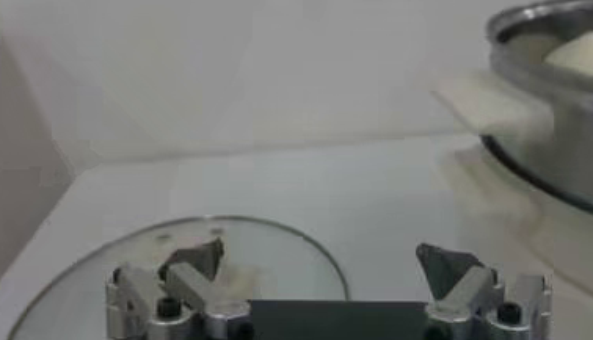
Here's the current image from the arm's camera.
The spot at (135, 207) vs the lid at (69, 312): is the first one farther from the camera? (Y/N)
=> Y.
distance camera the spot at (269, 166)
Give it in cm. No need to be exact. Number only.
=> 67
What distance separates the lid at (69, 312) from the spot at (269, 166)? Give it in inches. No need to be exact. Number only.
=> 11
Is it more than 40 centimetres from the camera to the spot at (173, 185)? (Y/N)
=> Y.
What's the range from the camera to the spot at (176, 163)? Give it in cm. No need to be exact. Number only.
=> 70
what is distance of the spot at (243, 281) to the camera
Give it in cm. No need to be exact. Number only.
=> 46
